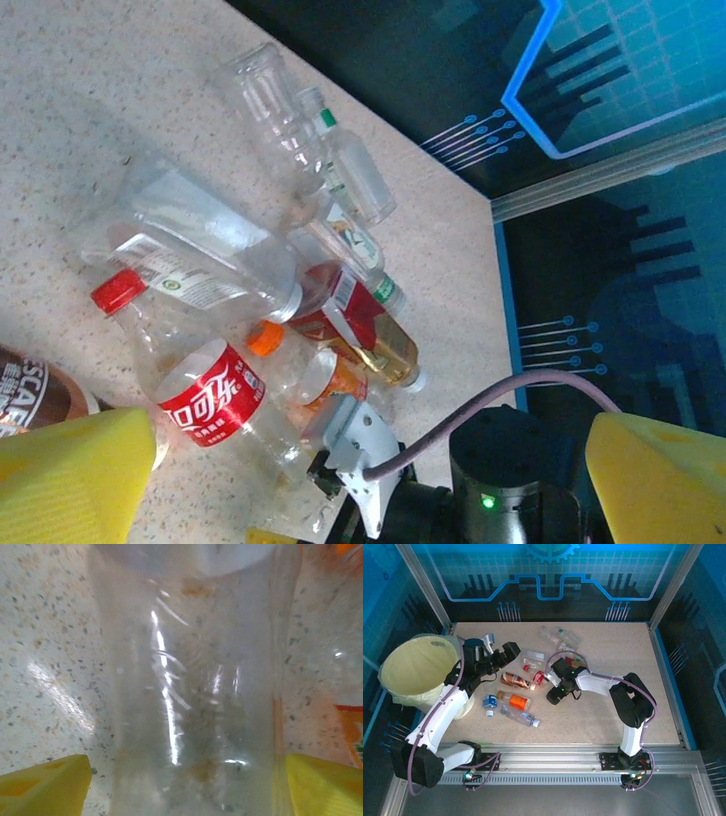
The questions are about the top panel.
Q1. What is the Euclidean distance from the gripper fingertips to the red-labelled bottle at <217, 391>? Measure in meters. Round it.
A1. 0.22 m

